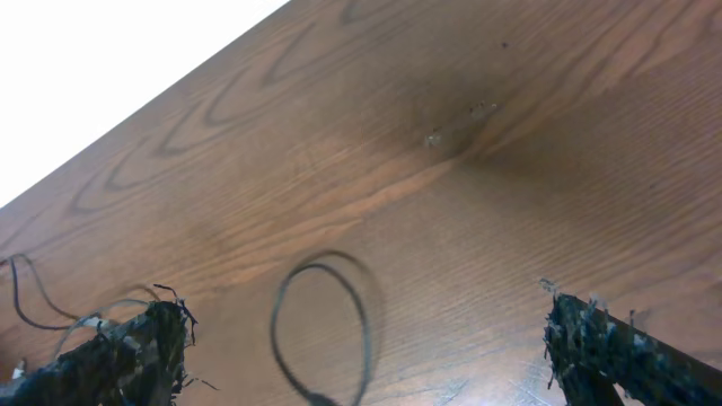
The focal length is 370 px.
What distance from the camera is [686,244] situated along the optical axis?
0.955 ft

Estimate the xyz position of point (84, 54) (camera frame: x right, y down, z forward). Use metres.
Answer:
(-0.368, -0.197, 0.487)

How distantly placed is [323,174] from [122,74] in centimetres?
35.4

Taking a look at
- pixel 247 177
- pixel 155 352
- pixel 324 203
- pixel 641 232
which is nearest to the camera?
pixel 155 352

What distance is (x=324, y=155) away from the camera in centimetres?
43.9

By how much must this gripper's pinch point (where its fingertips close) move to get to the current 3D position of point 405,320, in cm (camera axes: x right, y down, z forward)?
(4.7, 8.2, 26.2)

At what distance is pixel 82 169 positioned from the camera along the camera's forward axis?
609 millimetres

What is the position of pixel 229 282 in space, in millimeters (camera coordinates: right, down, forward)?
(-155, 99, 443)

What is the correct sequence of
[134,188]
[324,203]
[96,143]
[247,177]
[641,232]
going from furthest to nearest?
1. [96,143]
2. [134,188]
3. [247,177]
4. [324,203]
5. [641,232]

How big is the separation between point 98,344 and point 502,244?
328mm

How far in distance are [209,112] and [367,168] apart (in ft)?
0.890

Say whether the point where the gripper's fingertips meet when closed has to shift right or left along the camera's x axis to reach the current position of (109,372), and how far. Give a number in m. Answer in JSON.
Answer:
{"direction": "left", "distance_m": 0.048}

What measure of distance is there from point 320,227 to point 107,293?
0.344m

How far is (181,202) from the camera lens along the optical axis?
0.507m

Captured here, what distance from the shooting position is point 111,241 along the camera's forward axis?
539 mm

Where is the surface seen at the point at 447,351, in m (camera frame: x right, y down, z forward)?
(0.083, 0.139, 0.336)

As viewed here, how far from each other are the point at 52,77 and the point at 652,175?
713 millimetres

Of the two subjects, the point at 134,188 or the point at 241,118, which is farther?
the point at 134,188

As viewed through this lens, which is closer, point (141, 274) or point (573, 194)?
point (573, 194)

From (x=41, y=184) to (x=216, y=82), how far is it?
395 millimetres

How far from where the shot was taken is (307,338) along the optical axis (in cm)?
38.9

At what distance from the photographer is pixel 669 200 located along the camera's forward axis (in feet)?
0.992

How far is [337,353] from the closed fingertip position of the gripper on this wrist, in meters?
0.305

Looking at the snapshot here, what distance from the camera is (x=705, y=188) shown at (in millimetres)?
295

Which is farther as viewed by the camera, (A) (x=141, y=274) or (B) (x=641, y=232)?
(A) (x=141, y=274)

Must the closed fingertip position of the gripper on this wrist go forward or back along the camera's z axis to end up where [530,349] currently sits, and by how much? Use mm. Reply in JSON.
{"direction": "forward", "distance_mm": 218}

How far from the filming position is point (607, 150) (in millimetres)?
328
